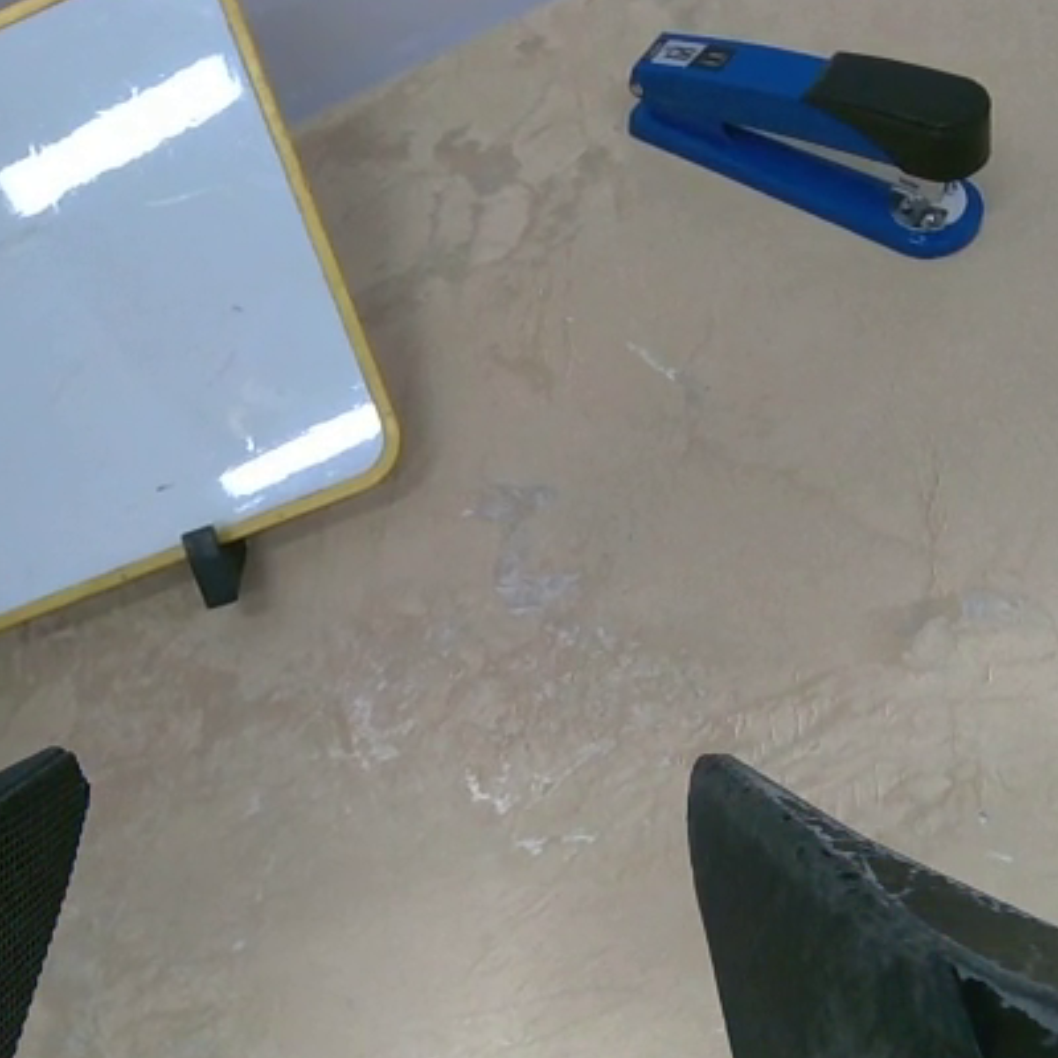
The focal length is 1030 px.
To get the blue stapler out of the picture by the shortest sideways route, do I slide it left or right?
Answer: Right
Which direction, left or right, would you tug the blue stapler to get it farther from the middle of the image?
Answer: Right
